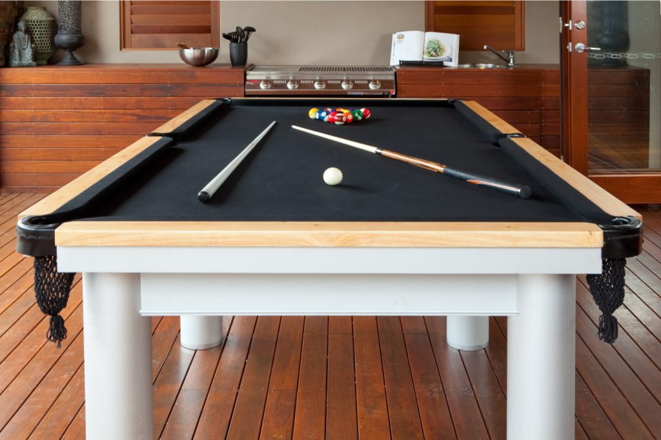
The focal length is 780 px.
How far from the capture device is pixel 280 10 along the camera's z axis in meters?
5.68

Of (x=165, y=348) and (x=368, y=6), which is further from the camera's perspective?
(x=368, y=6)

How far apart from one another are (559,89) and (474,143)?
9.47ft

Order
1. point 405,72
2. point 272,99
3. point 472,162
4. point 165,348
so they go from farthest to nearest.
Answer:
point 405,72, point 272,99, point 165,348, point 472,162

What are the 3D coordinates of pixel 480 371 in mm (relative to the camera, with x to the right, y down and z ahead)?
(497, 504, 2576)

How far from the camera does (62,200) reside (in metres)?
1.64

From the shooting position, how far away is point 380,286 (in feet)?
5.05

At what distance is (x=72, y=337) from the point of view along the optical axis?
2.88m

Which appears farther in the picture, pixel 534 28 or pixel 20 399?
pixel 534 28

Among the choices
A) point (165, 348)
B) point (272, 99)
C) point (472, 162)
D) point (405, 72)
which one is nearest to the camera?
point (472, 162)

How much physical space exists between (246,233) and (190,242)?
11 centimetres

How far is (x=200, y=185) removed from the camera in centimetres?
190

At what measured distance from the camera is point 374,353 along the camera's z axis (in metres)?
2.74

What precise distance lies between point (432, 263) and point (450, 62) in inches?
162

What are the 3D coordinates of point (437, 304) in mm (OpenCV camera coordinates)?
(213, 168, 1543)

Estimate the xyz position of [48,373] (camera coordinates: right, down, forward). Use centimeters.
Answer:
(-93, 50, 255)

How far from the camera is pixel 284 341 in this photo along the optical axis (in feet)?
9.33

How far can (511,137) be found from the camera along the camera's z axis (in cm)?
248

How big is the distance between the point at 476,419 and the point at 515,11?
4103 mm

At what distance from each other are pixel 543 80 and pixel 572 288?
3846 mm

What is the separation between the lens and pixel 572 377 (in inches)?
62.1

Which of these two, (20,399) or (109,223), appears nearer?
(109,223)

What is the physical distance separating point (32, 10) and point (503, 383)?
4.42 metres
